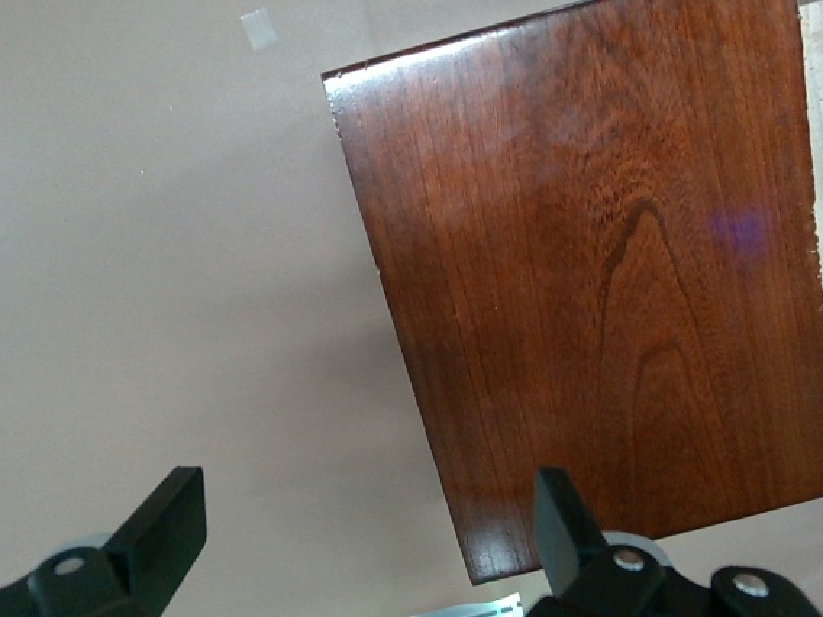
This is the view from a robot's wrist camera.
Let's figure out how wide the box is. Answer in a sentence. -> Edge to edge, the box spans 252 millimeters.
